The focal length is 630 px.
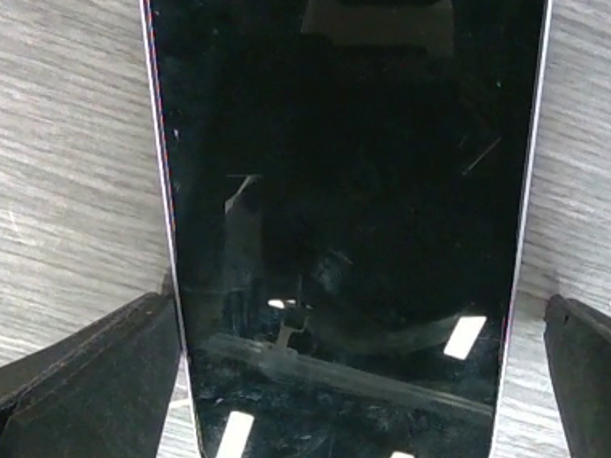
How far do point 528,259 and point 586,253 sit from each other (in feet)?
0.045

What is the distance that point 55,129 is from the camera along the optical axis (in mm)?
143

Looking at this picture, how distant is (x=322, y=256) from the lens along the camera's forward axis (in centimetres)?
13.9

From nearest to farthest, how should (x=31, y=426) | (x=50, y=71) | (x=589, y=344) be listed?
(x=31, y=426) → (x=589, y=344) → (x=50, y=71)

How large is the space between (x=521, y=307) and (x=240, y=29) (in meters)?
0.091

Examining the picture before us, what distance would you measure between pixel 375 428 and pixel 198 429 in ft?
0.145

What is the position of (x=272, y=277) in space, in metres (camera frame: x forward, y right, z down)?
(0.141, -0.007, 0.011)

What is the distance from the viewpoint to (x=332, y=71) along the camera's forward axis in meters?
0.123

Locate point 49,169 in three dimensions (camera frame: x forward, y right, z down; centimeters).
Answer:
(14.6, -5.6, -1.3)

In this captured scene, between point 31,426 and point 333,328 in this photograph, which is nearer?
point 31,426

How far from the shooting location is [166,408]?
0.142m

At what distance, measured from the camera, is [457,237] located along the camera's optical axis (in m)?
0.135

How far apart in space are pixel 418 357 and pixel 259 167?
0.191 feet

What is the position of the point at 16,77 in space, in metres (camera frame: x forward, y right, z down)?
(0.139, -0.060, -0.032)

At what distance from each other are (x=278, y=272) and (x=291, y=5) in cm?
5.6

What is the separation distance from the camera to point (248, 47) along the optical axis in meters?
0.123

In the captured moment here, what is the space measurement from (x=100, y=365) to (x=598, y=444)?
0.088 m

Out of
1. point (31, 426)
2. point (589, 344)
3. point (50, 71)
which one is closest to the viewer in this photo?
point (31, 426)

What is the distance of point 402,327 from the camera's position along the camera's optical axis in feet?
0.474

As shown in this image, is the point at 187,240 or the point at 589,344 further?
the point at 187,240

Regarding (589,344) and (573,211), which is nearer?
(589,344)

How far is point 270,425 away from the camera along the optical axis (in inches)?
6.21

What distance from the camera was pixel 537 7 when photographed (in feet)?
0.380
